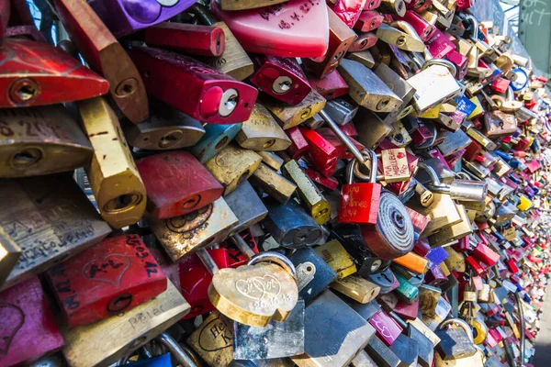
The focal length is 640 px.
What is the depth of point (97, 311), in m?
0.210
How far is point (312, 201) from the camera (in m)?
0.310
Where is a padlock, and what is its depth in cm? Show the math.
Pixel: (111, 166)
Opposite edges: (93, 99), (128, 225)
Span in pixels = sqrt((128 - 93)**2 + (225 - 99)**2) = 131 px
True span ~ 4.1 cm
Depth = focal length * true span / span in pixels = 640 * 4.1 / 131 = 20.0 cm
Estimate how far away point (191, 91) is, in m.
0.225
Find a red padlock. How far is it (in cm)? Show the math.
Pixel: (194, 86)
Opposite edges: (129, 52), (251, 112)
Span in pixels = sqrt((251 - 129)**2 + (112 - 52)**2) = 136 px
True span ~ 4.9 cm
Depth = focal length * true span / span in pixels = 640 * 4.9 / 136 = 23.1 cm
